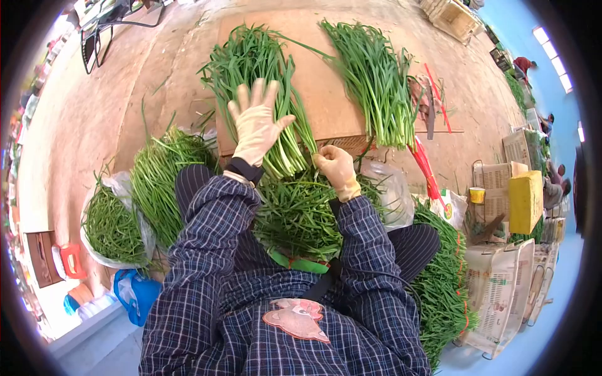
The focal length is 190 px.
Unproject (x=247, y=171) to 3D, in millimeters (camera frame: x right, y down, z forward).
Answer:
(-84, -33, 326)

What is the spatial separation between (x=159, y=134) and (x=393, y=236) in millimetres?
1144

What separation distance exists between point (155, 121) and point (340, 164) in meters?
1.017

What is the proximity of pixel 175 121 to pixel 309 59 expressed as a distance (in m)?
0.750

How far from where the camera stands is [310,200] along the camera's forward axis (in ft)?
1.973

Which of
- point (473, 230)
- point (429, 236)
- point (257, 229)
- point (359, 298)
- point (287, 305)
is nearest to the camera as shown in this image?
point (287, 305)

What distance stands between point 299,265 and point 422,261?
0.372 m

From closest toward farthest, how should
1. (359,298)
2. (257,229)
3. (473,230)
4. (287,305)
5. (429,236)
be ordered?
(287,305) < (359,298) < (429,236) < (257,229) < (473,230)

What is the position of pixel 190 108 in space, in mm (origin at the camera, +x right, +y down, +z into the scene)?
(-553, -430, 831)

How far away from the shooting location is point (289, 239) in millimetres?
605

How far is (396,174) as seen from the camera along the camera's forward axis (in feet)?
2.070

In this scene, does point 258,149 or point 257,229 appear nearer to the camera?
point 258,149

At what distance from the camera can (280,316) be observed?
212mm

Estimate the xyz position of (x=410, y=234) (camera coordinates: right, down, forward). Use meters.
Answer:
(0.310, 0.120, 0.444)

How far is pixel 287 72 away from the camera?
46.3 centimetres

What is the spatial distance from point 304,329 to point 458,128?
840 mm

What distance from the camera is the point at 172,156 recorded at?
665 millimetres

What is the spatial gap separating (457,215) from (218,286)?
1424mm

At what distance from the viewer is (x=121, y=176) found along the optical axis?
63.6cm

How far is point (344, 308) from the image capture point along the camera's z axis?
35.8 cm

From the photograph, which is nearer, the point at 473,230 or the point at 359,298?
the point at 359,298

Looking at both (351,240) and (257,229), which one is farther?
(257,229)

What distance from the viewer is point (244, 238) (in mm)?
414
